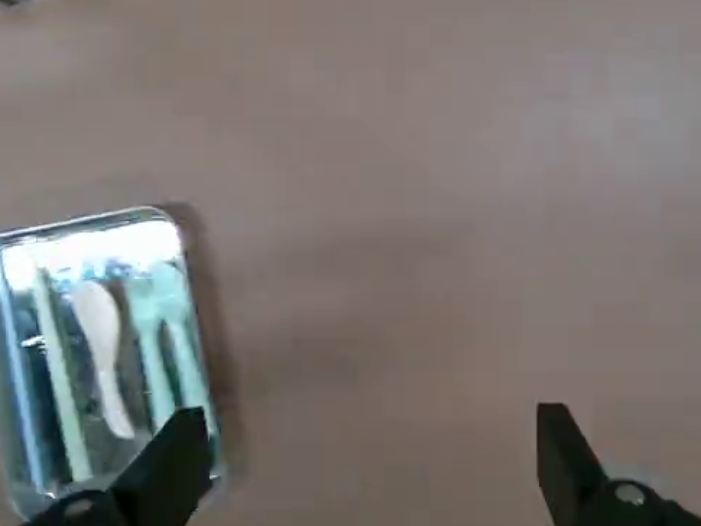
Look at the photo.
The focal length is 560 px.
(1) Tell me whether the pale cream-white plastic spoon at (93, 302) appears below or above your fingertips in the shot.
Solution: In the shot, the pale cream-white plastic spoon at (93, 302) is above the fingertips.
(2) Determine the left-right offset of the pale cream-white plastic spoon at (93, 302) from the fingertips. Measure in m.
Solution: Should be 0.277 m left.
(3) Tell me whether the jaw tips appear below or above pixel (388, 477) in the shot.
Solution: In the shot, the jaw tips are above pixel (388, 477).
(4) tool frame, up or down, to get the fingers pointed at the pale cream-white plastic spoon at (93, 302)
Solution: The gripper should go down.
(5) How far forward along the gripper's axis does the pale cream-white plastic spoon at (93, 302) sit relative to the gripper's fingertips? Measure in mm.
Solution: 340 mm along the approach axis.
